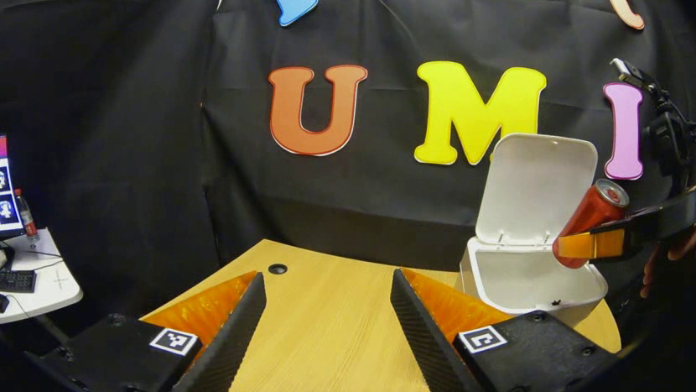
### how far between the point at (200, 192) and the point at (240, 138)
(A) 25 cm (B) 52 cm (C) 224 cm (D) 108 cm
(A)

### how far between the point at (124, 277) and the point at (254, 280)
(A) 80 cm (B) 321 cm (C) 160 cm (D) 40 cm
(A)

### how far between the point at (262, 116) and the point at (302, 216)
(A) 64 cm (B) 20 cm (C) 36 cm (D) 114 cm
(C)

